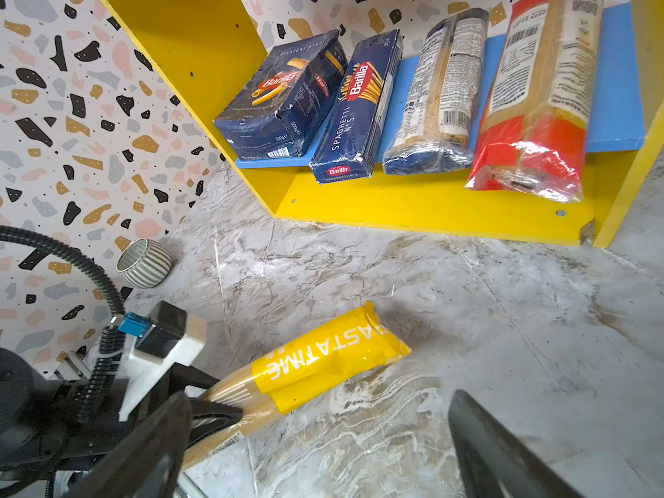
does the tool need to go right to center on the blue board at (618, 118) yep
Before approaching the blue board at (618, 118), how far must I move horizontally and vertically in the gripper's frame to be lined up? right: 9.8 in / up: 2.9 in
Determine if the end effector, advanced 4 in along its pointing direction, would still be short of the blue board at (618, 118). yep
